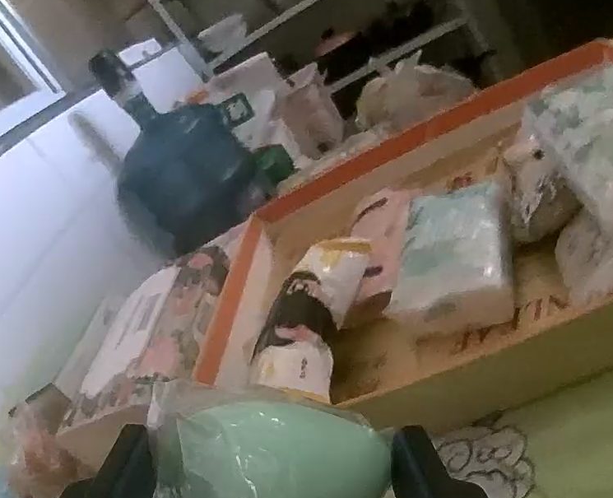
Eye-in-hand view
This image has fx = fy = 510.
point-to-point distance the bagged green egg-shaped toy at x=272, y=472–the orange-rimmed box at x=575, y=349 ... 11.3 cm.
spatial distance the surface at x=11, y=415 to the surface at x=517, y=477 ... 30.3 cm.
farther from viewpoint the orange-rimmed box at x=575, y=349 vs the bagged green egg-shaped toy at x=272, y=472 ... The orange-rimmed box.
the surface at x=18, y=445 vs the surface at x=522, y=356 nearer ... The surface at x=522, y=356.
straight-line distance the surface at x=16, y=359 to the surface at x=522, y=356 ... 69.0 cm.
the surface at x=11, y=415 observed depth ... 28.3 cm.
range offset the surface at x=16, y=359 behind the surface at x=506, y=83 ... 30.5 cm.
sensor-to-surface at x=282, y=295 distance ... 23.4 cm.
